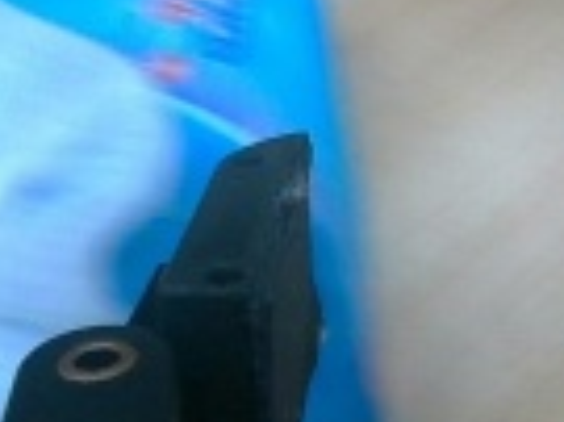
- From where the camera stands, is pixel (428, 340) or pixel (490, 106) closer?
- pixel (428, 340)
- the depth at pixel (507, 98)? Roughly is fine.
- 244 mm
- How far apart, point to point, are pixel (490, 106) and pixel (532, 148)? Roughly is fine.
- 18 mm
- camera to pixel (227, 240) distance pls
Roughly is fine.
- 83 mm
- What's the depth of pixel (532, 148) in this frame? Roughly is fine.
- 233 mm
- Tell me the distance from the viewpoint to pixel (407, 307). Roughly is fine.
- 214 mm
